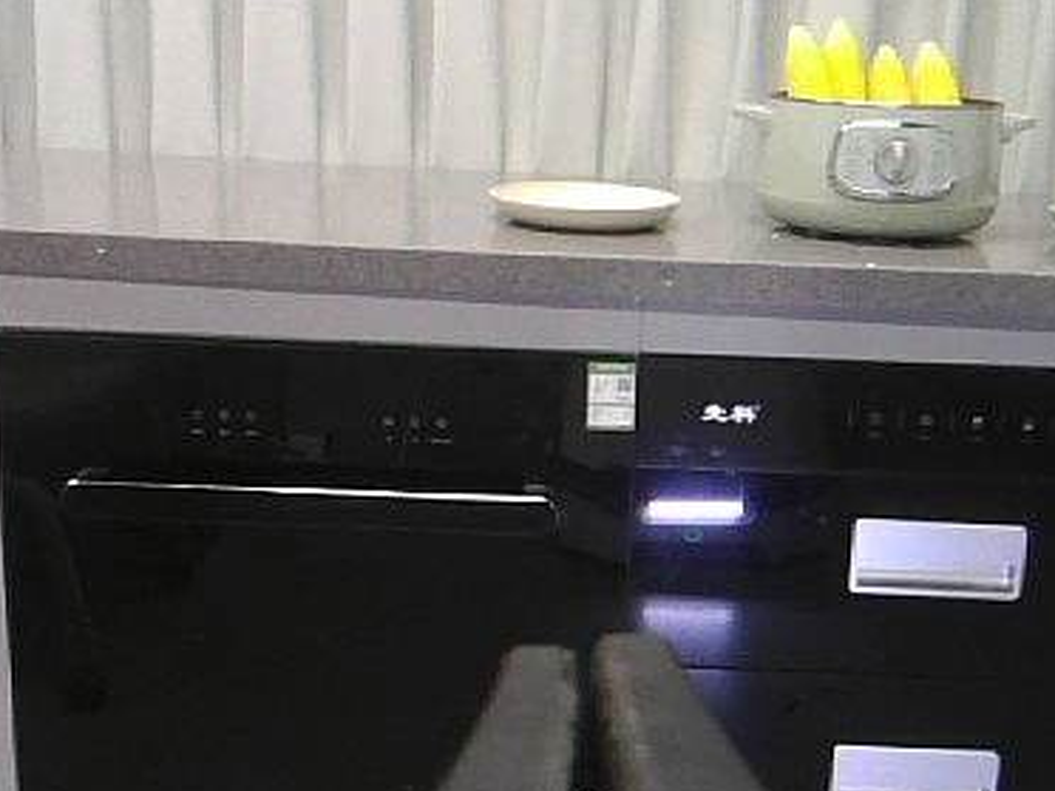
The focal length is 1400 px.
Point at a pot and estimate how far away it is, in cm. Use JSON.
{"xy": [849, 168], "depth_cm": 133.3}
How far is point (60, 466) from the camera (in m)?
1.290
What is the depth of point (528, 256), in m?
1.244
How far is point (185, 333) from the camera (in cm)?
126.5
